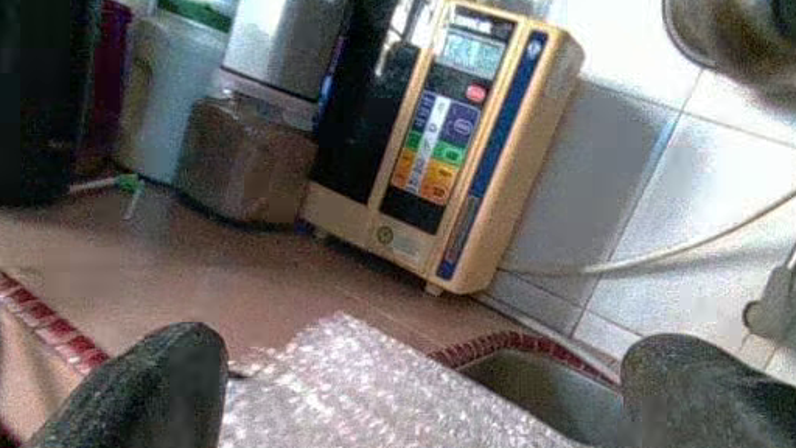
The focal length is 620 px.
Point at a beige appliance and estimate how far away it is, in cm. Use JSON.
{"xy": [446, 87], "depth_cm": 62.4}
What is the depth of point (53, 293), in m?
0.375
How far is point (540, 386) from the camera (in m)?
0.667
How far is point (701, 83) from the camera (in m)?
0.668
